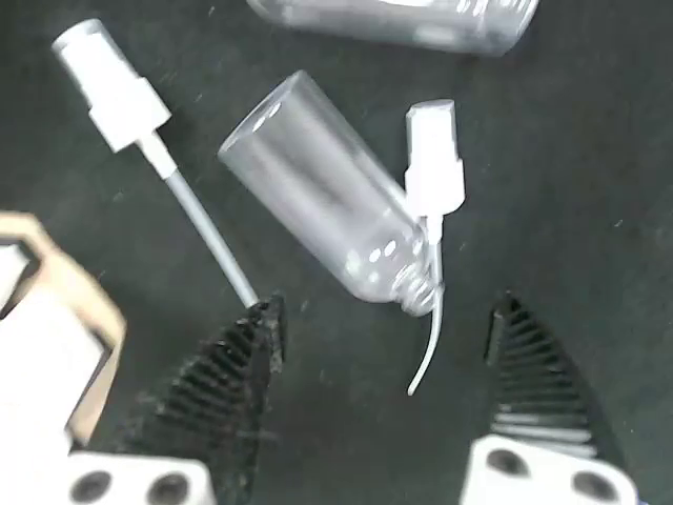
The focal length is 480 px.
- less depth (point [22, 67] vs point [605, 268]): point [22, 67]
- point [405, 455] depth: 28.9cm
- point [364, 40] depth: 18.7cm
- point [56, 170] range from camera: 19.7cm
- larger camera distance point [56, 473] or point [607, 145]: point [607, 145]
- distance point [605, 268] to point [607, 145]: 6.4cm
